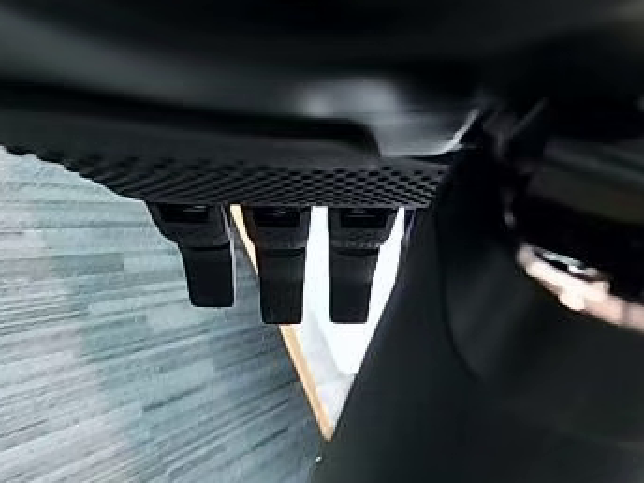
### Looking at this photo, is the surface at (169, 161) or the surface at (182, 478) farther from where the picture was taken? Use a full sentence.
Between the surface at (169, 161) and the surface at (182, 478), the object deeper in the scene is the surface at (182, 478).

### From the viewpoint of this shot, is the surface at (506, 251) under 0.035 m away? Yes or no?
No

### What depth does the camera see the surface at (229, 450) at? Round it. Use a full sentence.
The depth of the surface at (229, 450) is 0.89 m.

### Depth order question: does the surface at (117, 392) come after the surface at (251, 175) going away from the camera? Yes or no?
Yes

